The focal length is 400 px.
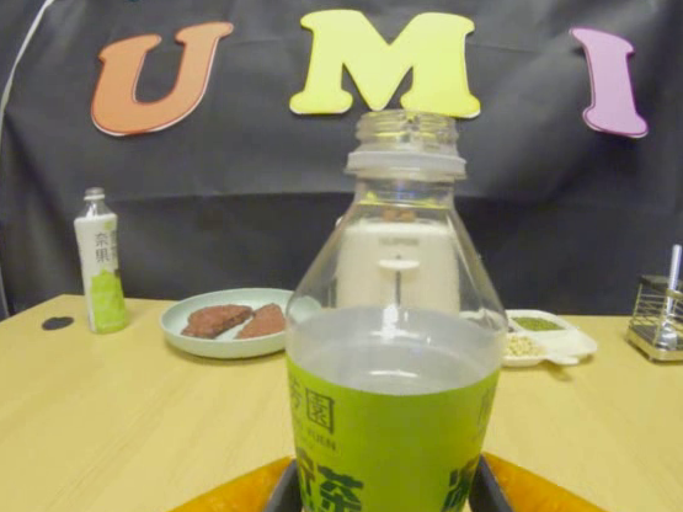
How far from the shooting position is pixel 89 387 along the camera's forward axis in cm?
32.5

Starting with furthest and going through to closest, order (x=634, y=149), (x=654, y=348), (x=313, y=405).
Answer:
(x=634, y=149) → (x=654, y=348) → (x=313, y=405)

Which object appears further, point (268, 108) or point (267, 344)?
point (268, 108)

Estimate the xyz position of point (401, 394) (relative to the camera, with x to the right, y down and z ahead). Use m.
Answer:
(0.014, 0.038, 0.088)

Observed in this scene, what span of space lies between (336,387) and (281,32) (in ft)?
2.643

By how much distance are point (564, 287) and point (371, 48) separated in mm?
638

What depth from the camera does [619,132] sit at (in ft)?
2.011

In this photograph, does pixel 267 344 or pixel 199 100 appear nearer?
pixel 267 344

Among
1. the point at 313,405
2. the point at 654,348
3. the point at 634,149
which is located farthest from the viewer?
the point at 634,149

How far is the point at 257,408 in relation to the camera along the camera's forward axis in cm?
31.7

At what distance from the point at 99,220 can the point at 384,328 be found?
48.7cm

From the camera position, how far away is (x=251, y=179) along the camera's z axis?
2.227 ft

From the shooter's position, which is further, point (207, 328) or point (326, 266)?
point (207, 328)

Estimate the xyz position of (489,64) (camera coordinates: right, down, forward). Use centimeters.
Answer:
(26.1, -43.3, 63.6)

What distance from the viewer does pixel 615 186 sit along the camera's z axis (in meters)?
0.629

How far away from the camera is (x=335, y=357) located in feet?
0.315

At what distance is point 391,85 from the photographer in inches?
25.88

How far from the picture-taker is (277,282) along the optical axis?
68.8cm

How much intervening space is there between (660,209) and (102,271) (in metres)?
0.989

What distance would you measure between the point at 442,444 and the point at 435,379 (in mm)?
24

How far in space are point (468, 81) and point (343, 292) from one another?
2.312ft

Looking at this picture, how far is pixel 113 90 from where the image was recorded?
67.0 centimetres

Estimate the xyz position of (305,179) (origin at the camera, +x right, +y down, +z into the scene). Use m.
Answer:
(-0.063, -0.153, 0.673)
